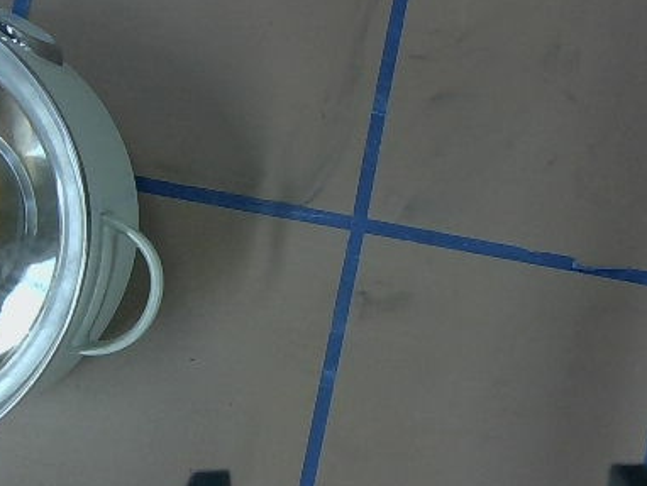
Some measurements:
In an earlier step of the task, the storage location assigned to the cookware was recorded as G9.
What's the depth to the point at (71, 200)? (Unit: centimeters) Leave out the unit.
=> 39.2
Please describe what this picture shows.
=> The picture shows a pale pot with a transparent, metal-rimmed lid, partly in view at the left, on a brownish surface marked with crossing lines of blue tape.
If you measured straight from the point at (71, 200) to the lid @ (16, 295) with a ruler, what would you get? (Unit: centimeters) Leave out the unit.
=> 11.6
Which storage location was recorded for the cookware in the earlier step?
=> The recorded storage location was G9.
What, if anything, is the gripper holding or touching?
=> Nothing.
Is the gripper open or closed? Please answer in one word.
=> Open
